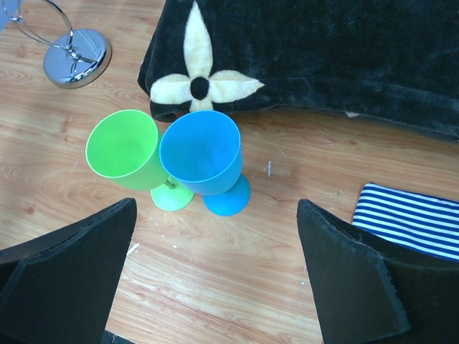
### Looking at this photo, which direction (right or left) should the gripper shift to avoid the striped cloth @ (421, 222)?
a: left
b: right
a

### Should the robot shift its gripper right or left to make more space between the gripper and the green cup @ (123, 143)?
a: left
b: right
b

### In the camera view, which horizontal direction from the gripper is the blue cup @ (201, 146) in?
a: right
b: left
b

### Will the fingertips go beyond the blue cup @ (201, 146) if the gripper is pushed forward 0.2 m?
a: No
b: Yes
b

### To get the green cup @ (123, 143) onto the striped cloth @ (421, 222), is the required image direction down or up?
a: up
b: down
b

